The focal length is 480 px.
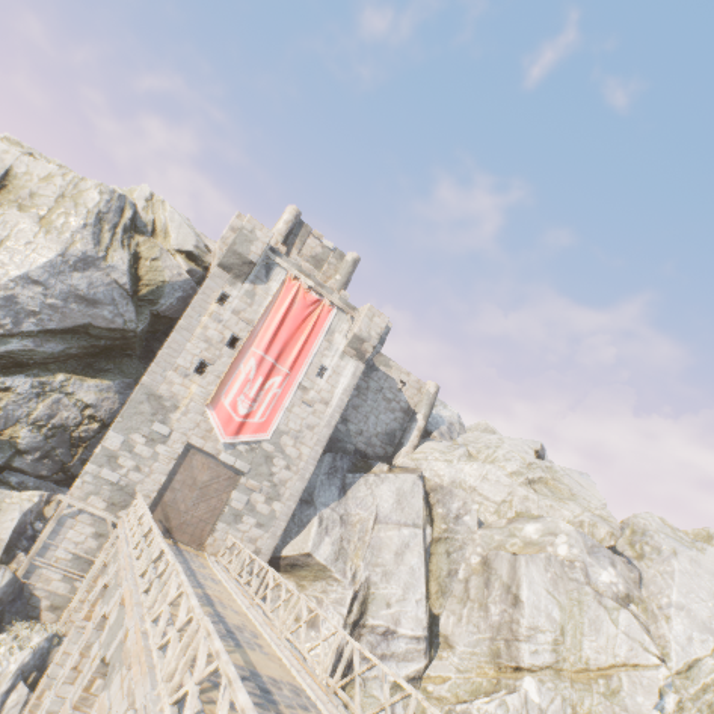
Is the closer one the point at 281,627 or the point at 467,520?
the point at 281,627

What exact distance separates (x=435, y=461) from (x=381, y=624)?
1013cm

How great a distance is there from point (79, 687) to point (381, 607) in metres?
14.4

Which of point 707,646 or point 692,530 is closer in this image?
point 707,646

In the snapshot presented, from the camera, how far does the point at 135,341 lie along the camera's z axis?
23.1 meters

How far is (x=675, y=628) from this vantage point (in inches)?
763

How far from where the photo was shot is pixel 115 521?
19600 millimetres

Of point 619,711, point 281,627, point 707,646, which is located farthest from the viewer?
point 707,646

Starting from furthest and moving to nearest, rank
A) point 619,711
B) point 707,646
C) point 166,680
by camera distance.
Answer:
point 707,646
point 619,711
point 166,680

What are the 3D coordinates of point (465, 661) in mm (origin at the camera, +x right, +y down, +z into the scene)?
(4905, 13791, 20783)

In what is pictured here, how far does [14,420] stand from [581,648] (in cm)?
2530

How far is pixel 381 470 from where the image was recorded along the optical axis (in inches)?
1093

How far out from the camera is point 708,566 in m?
22.1

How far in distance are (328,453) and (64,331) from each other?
569 inches

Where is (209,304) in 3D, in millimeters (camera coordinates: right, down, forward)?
(-6875, -2361, 22806)

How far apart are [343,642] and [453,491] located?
35.3 ft

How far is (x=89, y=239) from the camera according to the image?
21450 millimetres

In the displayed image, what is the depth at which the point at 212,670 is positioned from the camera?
17.9 ft

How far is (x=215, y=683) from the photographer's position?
791 cm

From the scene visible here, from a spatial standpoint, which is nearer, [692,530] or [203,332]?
[203,332]

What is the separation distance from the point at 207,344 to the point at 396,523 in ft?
43.9

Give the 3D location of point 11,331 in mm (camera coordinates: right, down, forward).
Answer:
(-13439, -914, 19066)

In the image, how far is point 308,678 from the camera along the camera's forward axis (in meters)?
10.3
